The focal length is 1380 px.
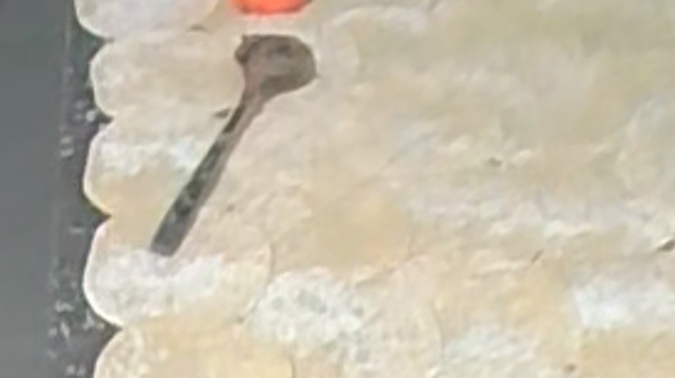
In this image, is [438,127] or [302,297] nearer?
[302,297]

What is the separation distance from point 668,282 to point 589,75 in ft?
0.469

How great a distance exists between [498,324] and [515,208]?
0.072 m

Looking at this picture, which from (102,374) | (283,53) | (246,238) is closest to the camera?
(102,374)

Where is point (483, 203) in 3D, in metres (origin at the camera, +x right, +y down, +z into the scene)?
(0.068, 0.007, 0.661)

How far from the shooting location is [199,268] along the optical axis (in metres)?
0.627

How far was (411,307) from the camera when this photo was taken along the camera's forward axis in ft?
2.007

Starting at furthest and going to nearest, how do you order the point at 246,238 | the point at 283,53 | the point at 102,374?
the point at 283,53 > the point at 246,238 > the point at 102,374

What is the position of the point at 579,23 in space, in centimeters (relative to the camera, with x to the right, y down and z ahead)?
(13.0, -8.9, 75.9)

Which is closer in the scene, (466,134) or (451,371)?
(451,371)

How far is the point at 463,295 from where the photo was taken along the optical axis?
61.7cm

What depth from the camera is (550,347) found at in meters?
0.592

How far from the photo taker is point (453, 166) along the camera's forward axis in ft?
2.237

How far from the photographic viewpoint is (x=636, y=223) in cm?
64.7

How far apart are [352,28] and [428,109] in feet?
0.234

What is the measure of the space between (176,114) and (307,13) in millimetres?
103

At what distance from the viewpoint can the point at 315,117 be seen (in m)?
0.704

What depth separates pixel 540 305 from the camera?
2.011ft

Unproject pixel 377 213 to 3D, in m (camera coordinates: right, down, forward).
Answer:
(0.019, 0.012, 0.665)

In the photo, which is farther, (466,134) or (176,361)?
(466,134)

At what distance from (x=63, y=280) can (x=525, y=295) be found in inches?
8.17

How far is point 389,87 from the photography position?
2.374 feet
